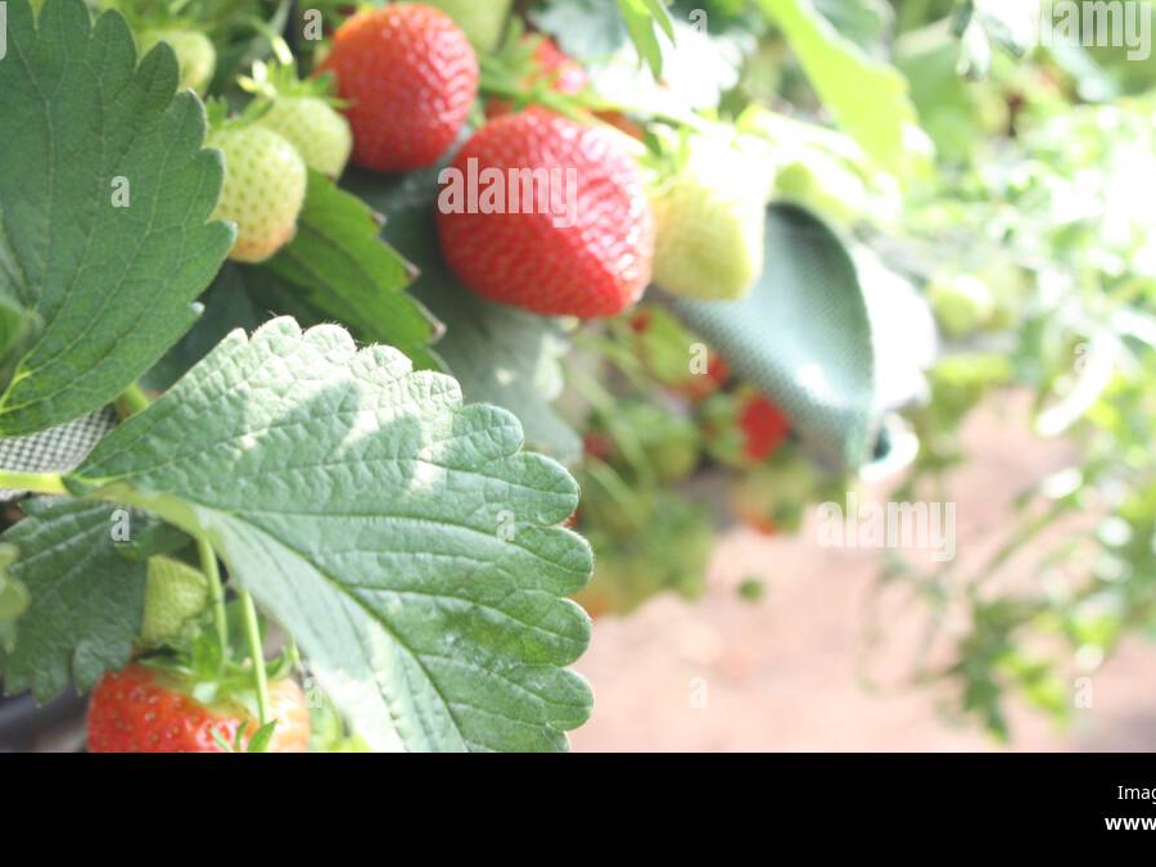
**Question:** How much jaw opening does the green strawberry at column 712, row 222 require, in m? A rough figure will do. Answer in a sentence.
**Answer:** Measured across, the green strawberry at column 712, row 222 comes to 0.02 meters.

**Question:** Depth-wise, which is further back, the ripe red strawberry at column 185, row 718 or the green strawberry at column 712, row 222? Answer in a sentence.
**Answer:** Comparing the green strawberry at column 712, row 222 and the ripe red strawberry at column 185, row 718, the more distant object is the green strawberry.

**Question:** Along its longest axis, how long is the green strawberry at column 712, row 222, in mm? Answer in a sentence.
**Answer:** Along its longest axis, the green strawberry at column 712, row 222 measures 32 millimeters.

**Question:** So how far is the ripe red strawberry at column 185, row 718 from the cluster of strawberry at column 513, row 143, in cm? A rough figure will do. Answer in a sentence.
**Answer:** The Euclidean distance from the ripe red strawberry at column 185, row 718 to the cluster of strawberry at column 513, row 143 measures 13 centimeters.

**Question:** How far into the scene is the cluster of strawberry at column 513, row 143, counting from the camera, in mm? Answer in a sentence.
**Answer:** Seen from the camera, the cluster of strawberry at column 513, row 143 lies at a depth of 438 millimeters.

